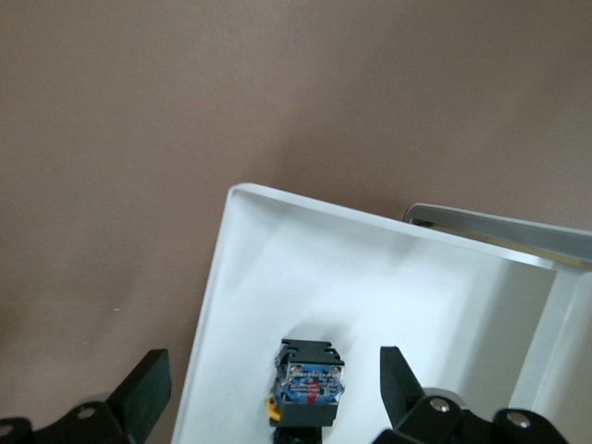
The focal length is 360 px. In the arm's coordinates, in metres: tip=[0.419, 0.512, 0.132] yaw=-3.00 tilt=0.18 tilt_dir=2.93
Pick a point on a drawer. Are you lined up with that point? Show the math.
Drawer: pixel (250, 268)
Where the gripper would land: (264, 304)
Offset right in the image ≈ -0.007 m
Offset up in the image ≈ 0.023 m
Image right, in the arm's axes = (cos(yaw), sin(yaw)) = (cos(-3.00), sin(-3.00)) = (-0.990, -0.141)
Image up, in the arm's axes = (-sin(yaw), cos(yaw)) = (0.141, -0.990)
Move = offset right · image right + offset up · image up = -0.007 · (-0.990, -0.141) + 0.023 · (0.141, -0.990) = (0.010, -0.022) m
New position = tip + move = (0.419, 0.512) + (0.010, -0.022) = (0.429, 0.490) m
Distance to move = √(0.010² + (-0.022)²) = 0.024 m
Lined up (within 0.02 m)? 0.024 ≥ 0.02, so no
